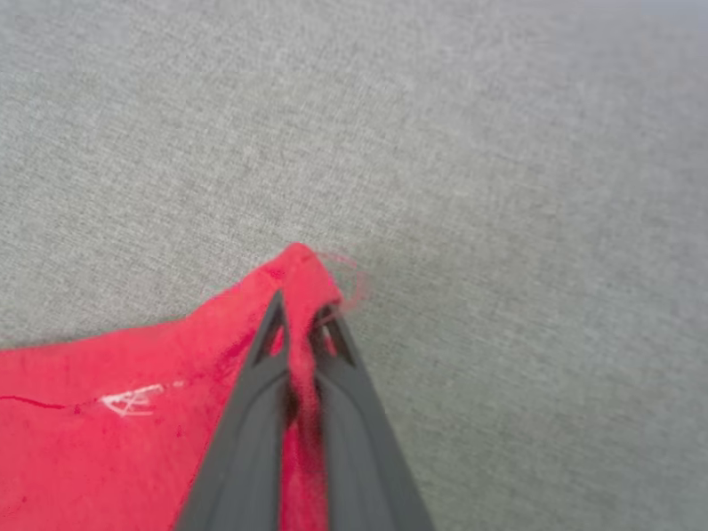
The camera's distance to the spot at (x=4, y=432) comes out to 12.6 cm.
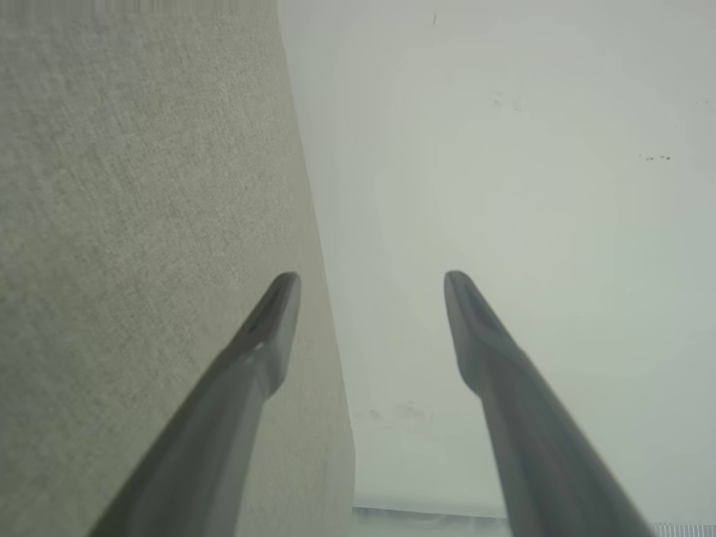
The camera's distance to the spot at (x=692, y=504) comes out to 83.5 cm.
